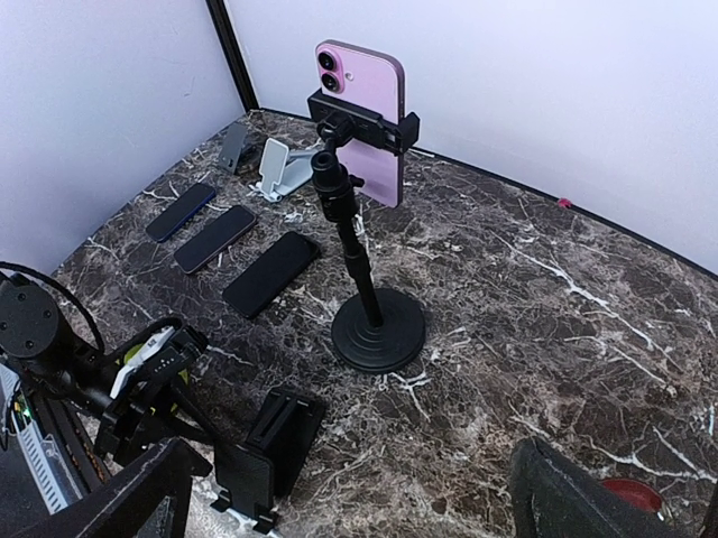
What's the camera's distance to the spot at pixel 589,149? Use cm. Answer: approx. 47.1 centimeters
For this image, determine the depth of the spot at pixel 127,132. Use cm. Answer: approx. 71.8 centimeters
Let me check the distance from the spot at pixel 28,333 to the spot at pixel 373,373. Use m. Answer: approx. 0.342 meters
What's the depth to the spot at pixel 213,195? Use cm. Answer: approx. 68.8 centimeters
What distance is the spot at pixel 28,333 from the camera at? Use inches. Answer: approx. 8.1 inches
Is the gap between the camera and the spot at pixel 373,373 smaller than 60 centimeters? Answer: yep
